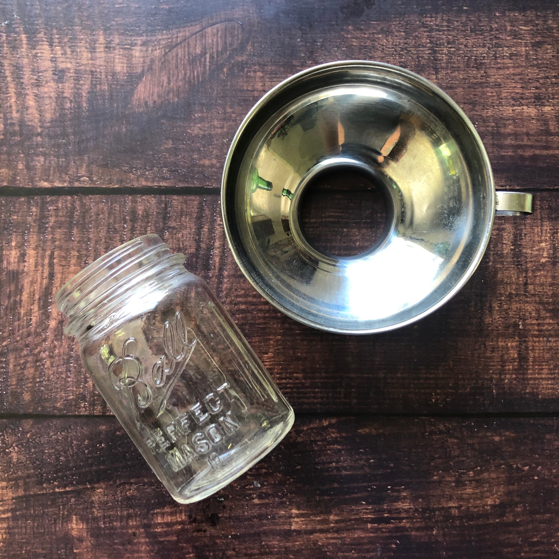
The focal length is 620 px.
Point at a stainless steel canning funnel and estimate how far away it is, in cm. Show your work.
Location: (393, 161)
Opposite edges: (225, 166), (530, 210)
Span in pixels = sqrt((530 - 225)^2 + (210 - 166)^2) = 308 px
True span: about 16.4 cm
Depth = focal length * true span / span in pixels = 620 * 16.4 / 308 = 33.0 cm
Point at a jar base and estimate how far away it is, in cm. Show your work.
Location: (235, 466)
Opposite edges: (178, 501), (293, 419)
Span in pixels = sqrt((293 - 178)^2 + (501 - 419)^2) = 141 px
True span: about 7.5 cm
Depth = focal length * true span / span in pixels = 620 * 7.5 / 141 = 33.0 cm
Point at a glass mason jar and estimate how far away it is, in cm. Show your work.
Location: (173, 368)
Opposite edges: (100, 258), (243, 471)
Span in pixels = sqrt((243 - 100)^2 + (471 - 258)^2) = 257 px
True span: about 13.5 cm
Depth = focal length * true span / span in pixels = 620 * 13.5 / 257 = 32.6 cm
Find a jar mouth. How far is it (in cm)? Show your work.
Location: (112, 275)
Opposite edges: (58, 308), (165, 243)
Span in pixels = sqrt((165 - 58)^2 + (308 - 243)^2) = 125 px
True span: about 6.2 cm
Depth = focal length * true span / span in pixels = 620 * 6.2 / 125 = 30.8 cm
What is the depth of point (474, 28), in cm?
35.7
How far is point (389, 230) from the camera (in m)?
0.352
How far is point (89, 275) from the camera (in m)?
0.306
